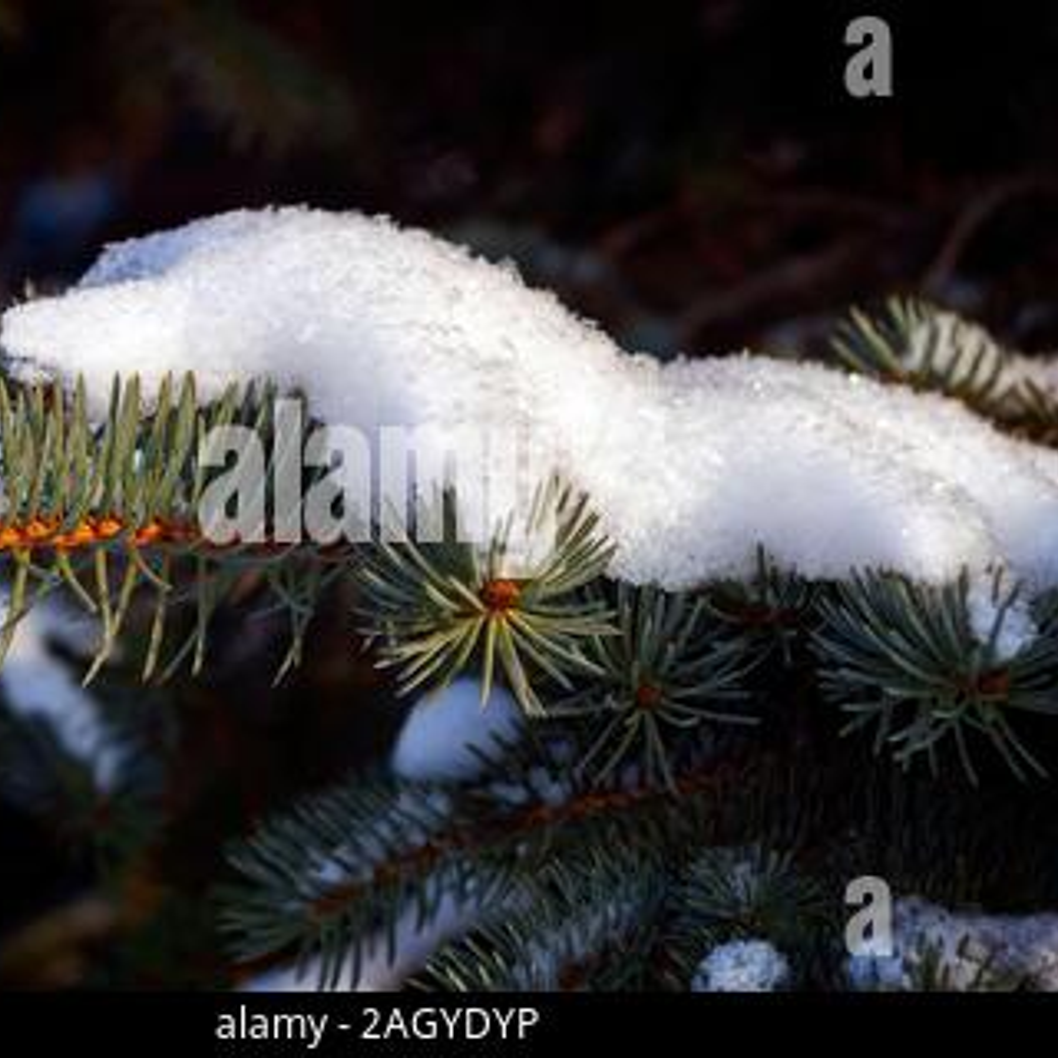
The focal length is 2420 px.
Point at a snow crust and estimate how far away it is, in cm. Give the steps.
Location: (742, 967)
Edges: (692, 976), (788, 963)
Apparent span = √((788 - 692)² + (976 - 963)²) = 97 px
Real span ≈ 2.0 cm
Distance from the camera = focal length · real span / apparent span = 2420 · 2.0 / 97 = 49.9 cm
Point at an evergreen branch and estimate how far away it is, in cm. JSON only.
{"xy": [28, 510], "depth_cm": 50.0}
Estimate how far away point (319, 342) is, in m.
0.540
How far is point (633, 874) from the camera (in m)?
0.554
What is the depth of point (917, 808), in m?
0.565
